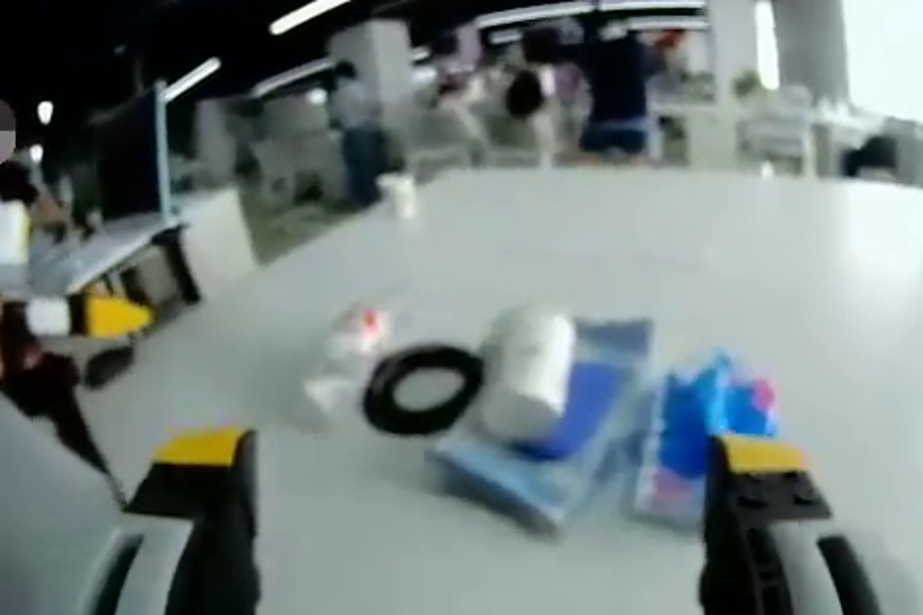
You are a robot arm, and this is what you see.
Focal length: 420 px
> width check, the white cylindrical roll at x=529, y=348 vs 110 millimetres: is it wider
No
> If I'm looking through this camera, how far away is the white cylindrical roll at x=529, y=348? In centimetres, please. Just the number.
27.9
